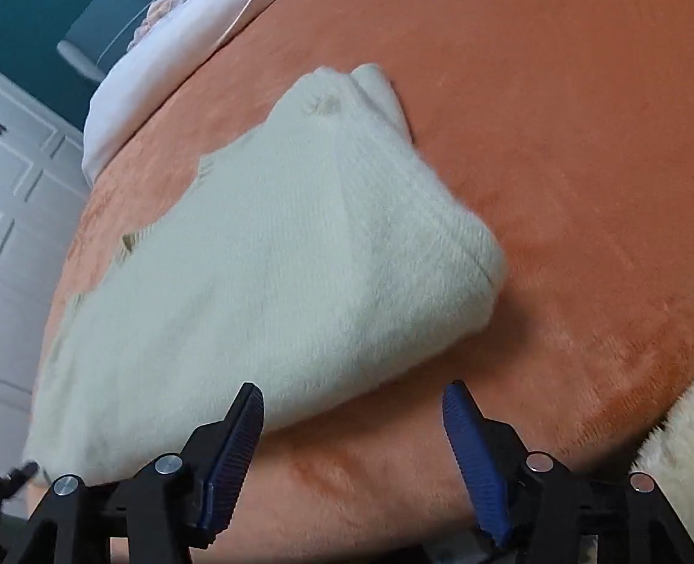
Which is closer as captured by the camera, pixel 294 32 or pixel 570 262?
pixel 570 262

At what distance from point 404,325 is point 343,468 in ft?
0.249

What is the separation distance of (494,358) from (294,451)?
10.5 centimetres

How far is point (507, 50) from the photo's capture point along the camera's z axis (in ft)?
0.700

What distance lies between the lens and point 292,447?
0.564ft

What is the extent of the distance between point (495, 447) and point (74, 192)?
2.130 m

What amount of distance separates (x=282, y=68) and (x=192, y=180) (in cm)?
18.9

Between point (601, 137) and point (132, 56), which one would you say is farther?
point (132, 56)

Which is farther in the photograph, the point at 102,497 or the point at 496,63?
the point at 496,63

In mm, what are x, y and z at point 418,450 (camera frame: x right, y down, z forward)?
(29, 69, 140)

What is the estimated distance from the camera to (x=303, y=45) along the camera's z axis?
0.435 meters

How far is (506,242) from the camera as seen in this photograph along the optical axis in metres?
0.152

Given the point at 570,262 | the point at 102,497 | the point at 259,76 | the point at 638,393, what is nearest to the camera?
the point at 102,497

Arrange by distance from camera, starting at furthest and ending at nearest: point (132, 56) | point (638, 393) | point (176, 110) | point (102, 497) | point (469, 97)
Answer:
point (132, 56) → point (176, 110) → point (469, 97) → point (638, 393) → point (102, 497)

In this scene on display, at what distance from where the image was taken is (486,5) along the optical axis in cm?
25.9

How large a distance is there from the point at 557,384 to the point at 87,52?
84.94 inches

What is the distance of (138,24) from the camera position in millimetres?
1219

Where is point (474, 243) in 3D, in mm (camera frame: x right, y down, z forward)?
(43, -13, 122)

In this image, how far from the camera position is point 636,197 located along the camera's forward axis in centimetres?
12.6

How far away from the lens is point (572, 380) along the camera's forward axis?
11.8cm

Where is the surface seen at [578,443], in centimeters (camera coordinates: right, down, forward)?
(8.5, 5.8, 10.8)

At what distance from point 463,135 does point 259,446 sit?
0.208 m

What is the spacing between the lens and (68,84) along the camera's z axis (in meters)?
1.447
